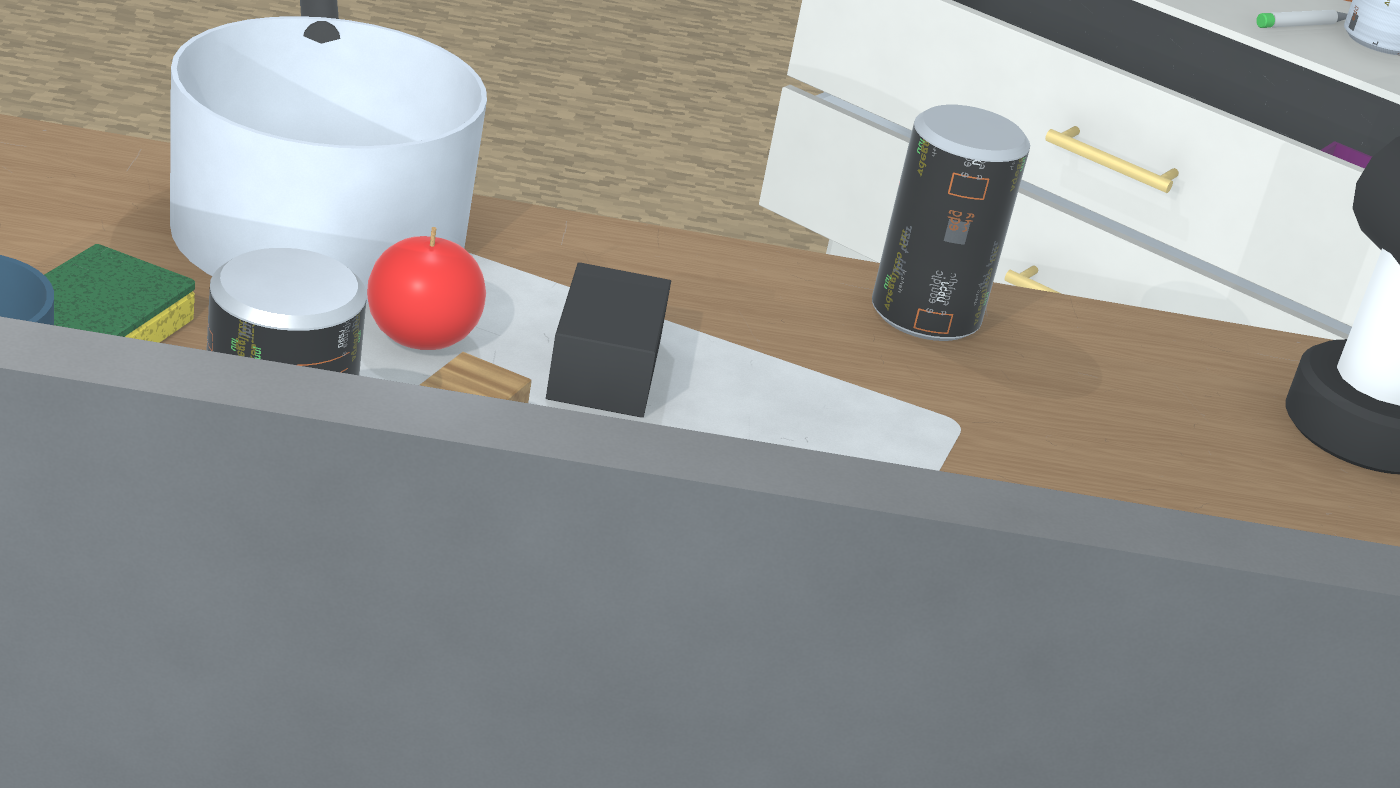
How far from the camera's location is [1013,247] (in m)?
1.81

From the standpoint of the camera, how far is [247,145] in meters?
1.06

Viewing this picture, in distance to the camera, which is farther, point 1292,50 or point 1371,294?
point 1292,50

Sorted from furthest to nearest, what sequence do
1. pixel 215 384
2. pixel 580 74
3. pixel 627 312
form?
pixel 580 74, pixel 627 312, pixel 215 384

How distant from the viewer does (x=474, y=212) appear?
1.23m

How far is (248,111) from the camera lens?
120.4 cm

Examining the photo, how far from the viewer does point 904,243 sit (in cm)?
116.9

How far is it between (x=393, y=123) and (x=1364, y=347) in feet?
1.87

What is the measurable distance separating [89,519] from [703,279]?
0.77 metres

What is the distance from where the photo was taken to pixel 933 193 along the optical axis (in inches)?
45.06

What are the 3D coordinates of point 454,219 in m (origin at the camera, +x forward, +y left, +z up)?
(1.138, 0.135, 0.096)

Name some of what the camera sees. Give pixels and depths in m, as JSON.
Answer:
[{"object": "box", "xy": [608, 340], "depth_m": 1.049}, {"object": "pot", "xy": [323, 103], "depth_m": 1.222}]

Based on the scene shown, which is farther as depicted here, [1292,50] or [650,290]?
[1292,50]

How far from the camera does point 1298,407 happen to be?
116.8cm

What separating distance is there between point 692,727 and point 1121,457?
678 millimetres

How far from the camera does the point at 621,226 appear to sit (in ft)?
4.09

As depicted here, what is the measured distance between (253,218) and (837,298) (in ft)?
1.12

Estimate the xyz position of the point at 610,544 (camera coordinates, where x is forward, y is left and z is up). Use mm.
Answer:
(454, 20, -33)
